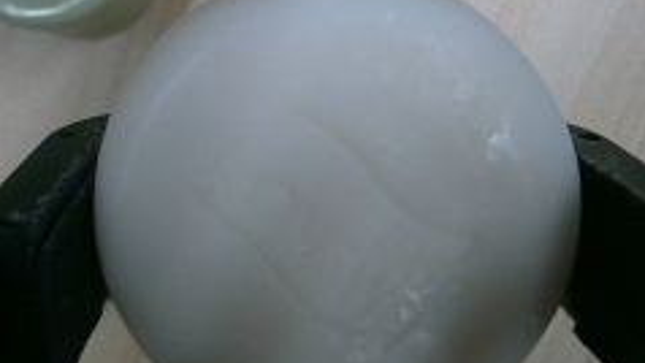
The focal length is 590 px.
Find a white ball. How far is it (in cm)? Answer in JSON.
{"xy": [337, 177], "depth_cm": 7.1}
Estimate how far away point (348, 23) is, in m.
0.071
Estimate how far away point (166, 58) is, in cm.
7.4
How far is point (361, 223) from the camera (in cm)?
7.2
